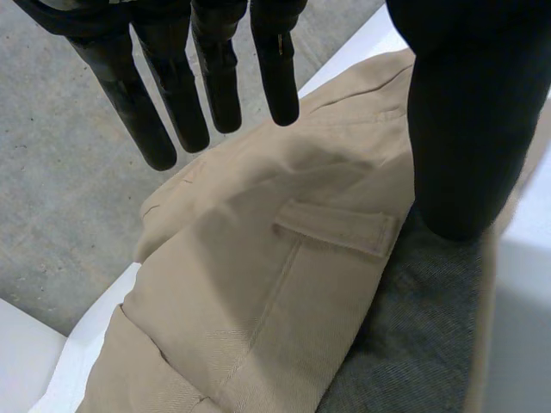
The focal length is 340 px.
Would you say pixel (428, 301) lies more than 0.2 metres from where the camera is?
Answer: no
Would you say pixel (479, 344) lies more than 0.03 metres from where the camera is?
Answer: yes
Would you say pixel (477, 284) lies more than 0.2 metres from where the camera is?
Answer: no
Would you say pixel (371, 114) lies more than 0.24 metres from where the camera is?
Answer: no
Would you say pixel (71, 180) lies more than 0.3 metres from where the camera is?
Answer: yes
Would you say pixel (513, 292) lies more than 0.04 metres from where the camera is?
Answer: yes
